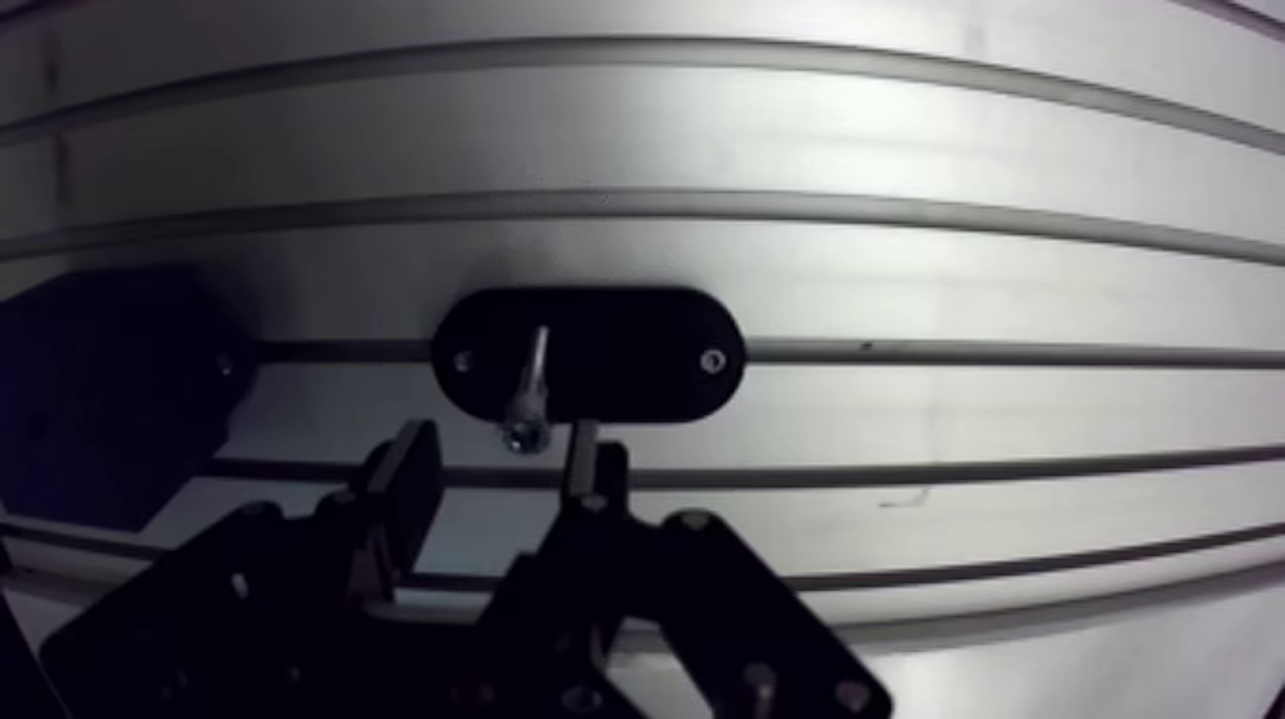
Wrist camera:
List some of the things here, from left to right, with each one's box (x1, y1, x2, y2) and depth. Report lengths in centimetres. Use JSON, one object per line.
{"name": "black plastic part", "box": [432, 287, 746, 423], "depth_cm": 23.9}
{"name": "metal bolt", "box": [503, 325, 551, 455], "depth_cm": 19.7}

